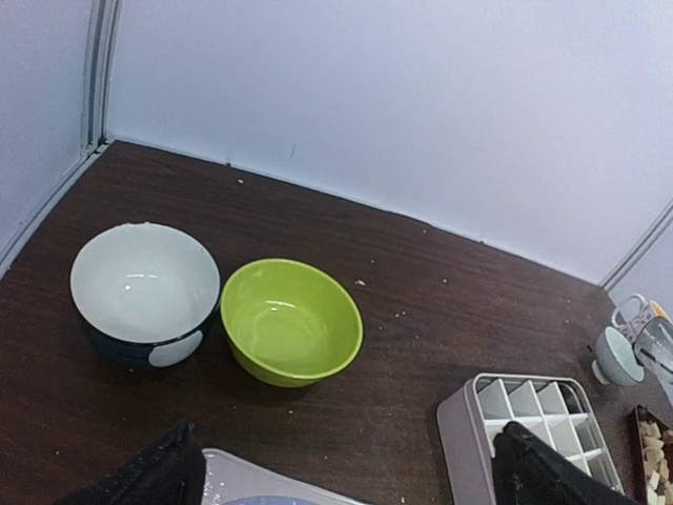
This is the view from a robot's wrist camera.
- Of two statements, 'the white gridded box at pixel x=550, y=405 is left of the centre' and 'the white gridded box at pixel x=550, y=405 is right of the centre', which is false, the second or the first?
1) the second
2) the first
- 2
- After a quarter turn to the left, which edge would the white gridded box at pixel x=550, y=405 be closer to, the top or bottom?
1) top
2) bottom
- 1
